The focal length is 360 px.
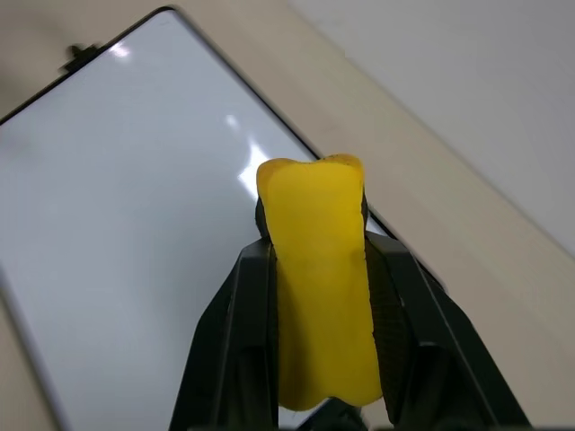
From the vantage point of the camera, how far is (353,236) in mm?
90

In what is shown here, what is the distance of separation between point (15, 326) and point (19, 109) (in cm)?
15.3

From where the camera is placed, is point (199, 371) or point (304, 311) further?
point (304, 311)

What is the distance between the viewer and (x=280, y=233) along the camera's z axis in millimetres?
90

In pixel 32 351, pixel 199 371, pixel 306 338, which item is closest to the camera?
pixel 199 371

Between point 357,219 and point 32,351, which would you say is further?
point 32,351

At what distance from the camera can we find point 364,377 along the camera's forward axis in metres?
0.082

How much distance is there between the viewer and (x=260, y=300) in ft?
0.224

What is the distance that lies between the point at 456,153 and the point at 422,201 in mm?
49

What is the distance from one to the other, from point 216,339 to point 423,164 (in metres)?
0.246

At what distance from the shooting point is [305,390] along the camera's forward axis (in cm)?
8.3

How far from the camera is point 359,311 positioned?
3.38 inches

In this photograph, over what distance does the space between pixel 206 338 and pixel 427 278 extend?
46mm

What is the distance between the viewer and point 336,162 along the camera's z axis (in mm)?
95

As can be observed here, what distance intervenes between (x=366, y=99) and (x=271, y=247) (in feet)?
0.756

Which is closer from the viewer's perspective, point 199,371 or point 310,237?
point 199,371

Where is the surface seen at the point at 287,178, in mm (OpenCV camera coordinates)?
(1, -10, 92)

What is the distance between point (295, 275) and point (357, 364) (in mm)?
25

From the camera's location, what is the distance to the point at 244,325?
6.4cm

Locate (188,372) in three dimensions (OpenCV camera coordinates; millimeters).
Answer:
(-16, 27, 60)

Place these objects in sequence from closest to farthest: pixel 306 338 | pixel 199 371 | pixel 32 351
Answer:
1. pixel 199 371
2. pixel 306 338
3. pixel 32 351

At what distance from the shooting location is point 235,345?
61 millimetres

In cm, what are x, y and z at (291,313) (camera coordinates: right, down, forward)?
(0.2, 2.4, 8.5)
